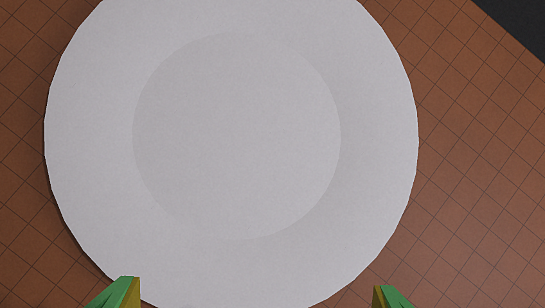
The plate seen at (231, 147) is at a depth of 14.1 inches.
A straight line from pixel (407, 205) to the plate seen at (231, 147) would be 5.1 inches long.
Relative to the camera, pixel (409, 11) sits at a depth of 15.3 inches.
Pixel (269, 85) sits 14.4 inches from the camera.
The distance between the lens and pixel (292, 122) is 14.4 inches.
